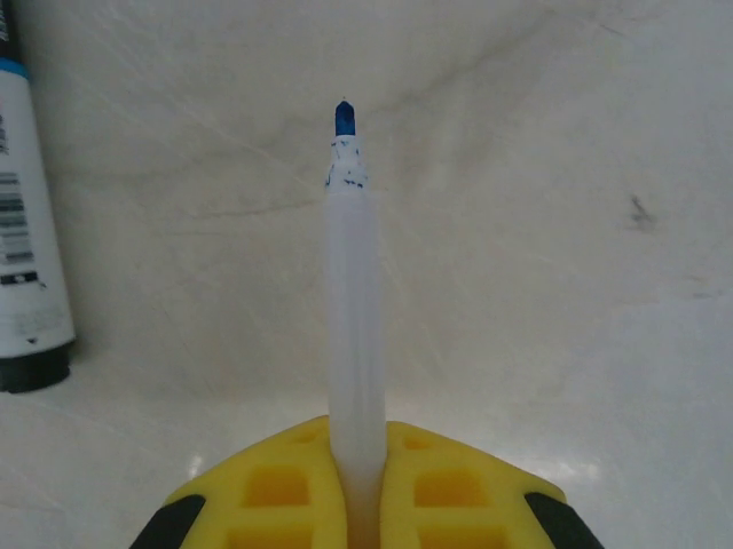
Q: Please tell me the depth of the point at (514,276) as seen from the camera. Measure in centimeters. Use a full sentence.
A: The distance between the lens and the point at (514,276) is 10.6 cm.
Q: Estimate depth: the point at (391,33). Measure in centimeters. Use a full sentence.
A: The estimated depth of the point at (391,33) from the camera is 9.6 cm.
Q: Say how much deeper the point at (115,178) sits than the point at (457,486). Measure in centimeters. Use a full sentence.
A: The depth gap between the point at (457,486) and the farther point at (115,178) is 2.9 cm.
